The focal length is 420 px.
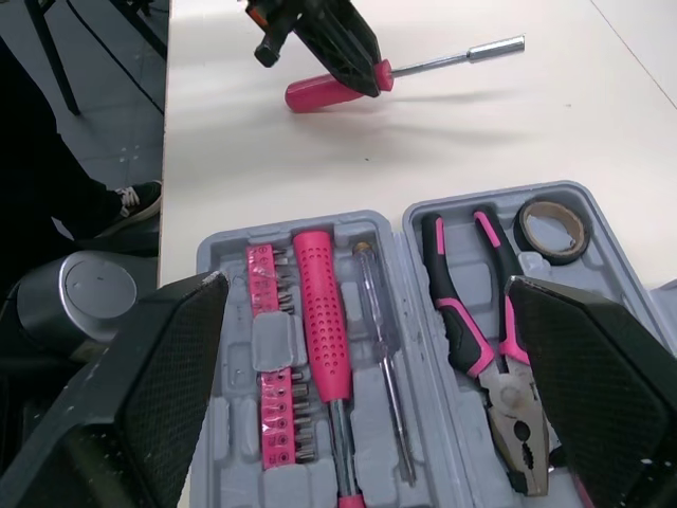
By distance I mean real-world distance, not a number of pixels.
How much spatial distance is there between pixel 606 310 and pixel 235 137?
297 millimetres

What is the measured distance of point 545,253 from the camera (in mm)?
236

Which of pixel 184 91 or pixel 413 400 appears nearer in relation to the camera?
pixel 413 400

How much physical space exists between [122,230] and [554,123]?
108.1cm

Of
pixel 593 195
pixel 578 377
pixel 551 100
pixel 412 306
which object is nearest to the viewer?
pixel 578 377

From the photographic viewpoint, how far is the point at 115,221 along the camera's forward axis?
3.481 ft

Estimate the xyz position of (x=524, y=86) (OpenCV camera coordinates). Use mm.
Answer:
(146, -135, 325)

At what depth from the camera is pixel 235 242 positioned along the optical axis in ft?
0.822

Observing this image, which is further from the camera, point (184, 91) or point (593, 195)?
point (184, 91)

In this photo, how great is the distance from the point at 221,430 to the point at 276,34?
0.220 metres

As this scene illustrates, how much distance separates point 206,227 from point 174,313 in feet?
0.727

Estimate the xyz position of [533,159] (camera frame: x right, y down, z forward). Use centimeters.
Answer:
(13.7, -6.8, 28.9)

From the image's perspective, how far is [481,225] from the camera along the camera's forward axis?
0.243m

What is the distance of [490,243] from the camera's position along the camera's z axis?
0.238 m

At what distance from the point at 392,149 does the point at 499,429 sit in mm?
196

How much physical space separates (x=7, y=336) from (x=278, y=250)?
222 mm

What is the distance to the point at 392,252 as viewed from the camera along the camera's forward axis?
237 mm

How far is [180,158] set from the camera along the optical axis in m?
0.313

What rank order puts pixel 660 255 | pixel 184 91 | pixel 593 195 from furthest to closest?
pixel 184 91
pixel 593 195
pixel 660 255

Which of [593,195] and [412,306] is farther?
[593,195]

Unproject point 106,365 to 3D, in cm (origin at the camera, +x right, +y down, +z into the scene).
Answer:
(-3.4, 1.6, 5.9)

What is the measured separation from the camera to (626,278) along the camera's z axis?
224 millimetres

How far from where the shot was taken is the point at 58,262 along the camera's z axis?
0.324 meters
